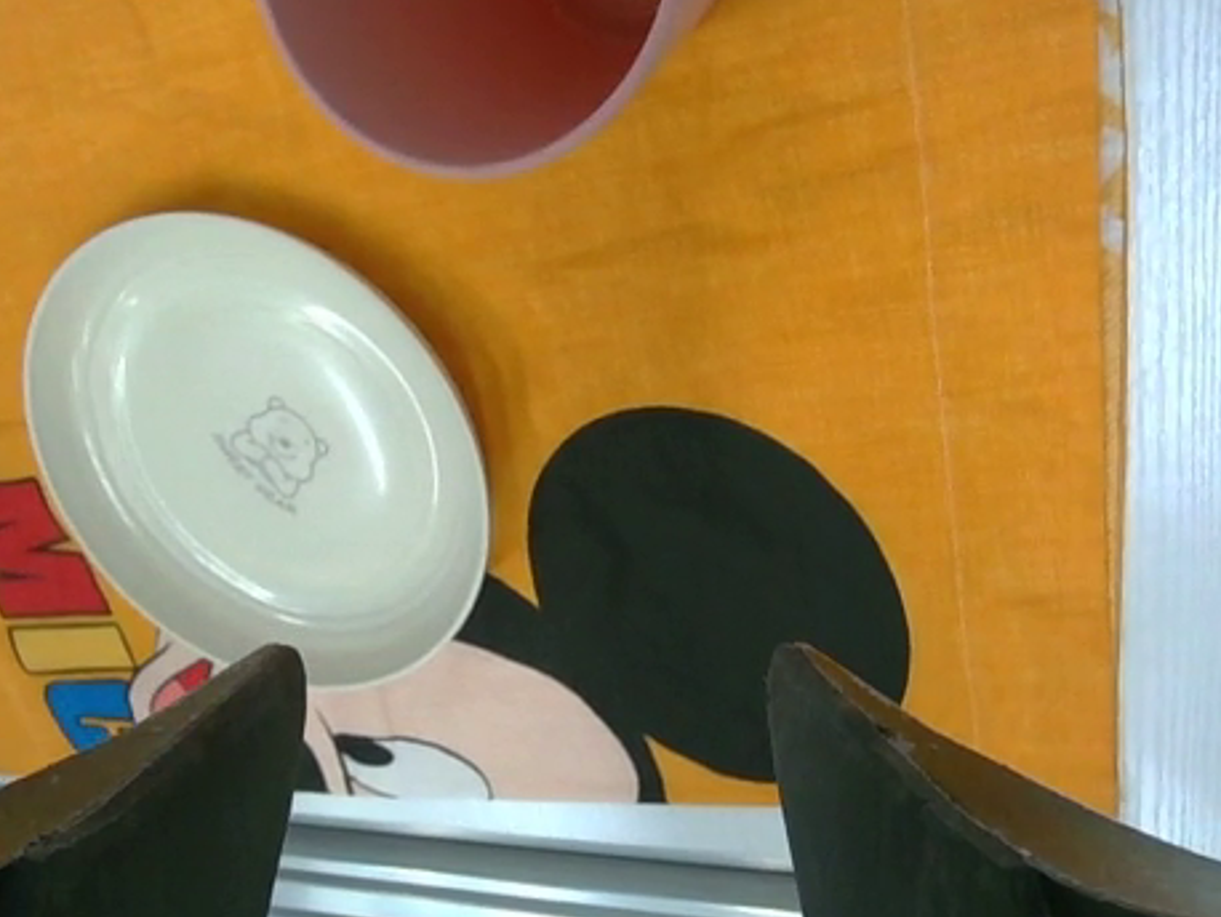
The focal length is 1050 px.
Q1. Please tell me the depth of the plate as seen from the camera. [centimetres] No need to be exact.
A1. Roughly 42 cm from the viewpoint.

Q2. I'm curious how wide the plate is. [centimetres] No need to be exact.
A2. Close to 20 cm.

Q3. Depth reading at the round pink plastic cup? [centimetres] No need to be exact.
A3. The depth is 26 cm.

